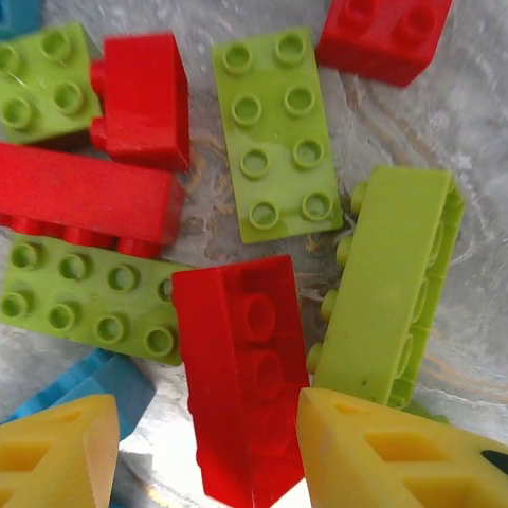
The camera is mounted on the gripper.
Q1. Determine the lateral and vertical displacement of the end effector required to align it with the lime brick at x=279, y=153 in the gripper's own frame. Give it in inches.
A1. right 0.9 and up 1.8

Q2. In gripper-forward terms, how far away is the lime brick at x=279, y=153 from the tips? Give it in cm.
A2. 5.9

